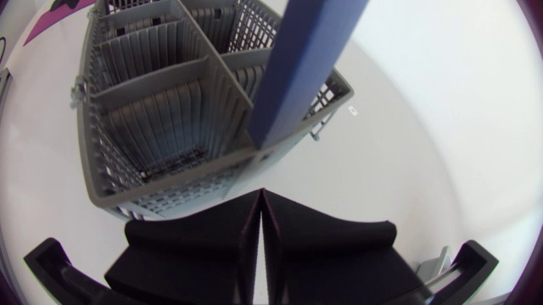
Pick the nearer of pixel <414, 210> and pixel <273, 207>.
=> pixel <273, 207>
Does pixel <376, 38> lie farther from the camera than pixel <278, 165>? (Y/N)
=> Y
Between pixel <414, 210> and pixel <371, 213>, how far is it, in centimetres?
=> about 13.1 cm
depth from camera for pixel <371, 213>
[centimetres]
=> about 21.8 cm
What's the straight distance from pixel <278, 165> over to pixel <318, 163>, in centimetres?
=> about 5.4 cm
